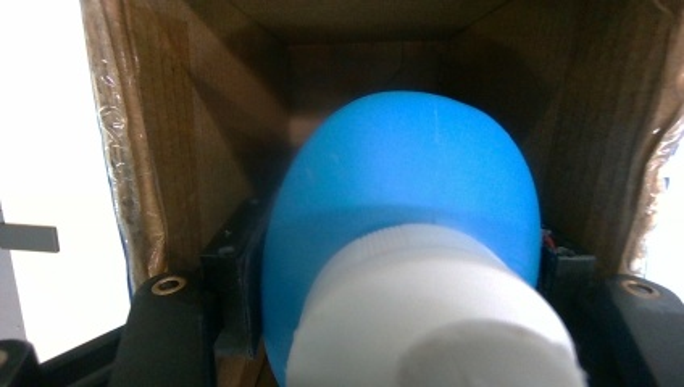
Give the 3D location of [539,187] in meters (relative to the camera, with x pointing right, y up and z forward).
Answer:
(0.046, 0.001, 0.082)

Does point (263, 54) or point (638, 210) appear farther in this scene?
point (263, 54)

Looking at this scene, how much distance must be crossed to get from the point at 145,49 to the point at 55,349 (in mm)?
349

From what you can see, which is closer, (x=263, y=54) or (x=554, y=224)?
(x=554, y=224)

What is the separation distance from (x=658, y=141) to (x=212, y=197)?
8.9cm

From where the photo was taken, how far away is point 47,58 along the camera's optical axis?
9.21 inches

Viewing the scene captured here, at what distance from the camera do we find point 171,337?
56 millimetres

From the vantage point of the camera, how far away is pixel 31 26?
0.229 metres

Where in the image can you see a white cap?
[428,315]

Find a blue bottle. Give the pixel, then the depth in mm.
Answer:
(404, 218), 69 mm

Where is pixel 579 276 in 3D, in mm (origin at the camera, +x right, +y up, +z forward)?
(45, -16, 67)

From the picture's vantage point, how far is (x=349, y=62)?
21.1 cm

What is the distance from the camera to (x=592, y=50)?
7.6 centimetres

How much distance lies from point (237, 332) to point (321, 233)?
28mm

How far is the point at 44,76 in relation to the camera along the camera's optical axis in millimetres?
237

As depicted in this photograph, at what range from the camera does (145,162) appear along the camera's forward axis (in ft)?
0.222

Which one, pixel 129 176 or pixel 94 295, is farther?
pixel 94 295

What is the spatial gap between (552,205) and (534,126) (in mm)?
30

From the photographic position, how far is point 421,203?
69mm
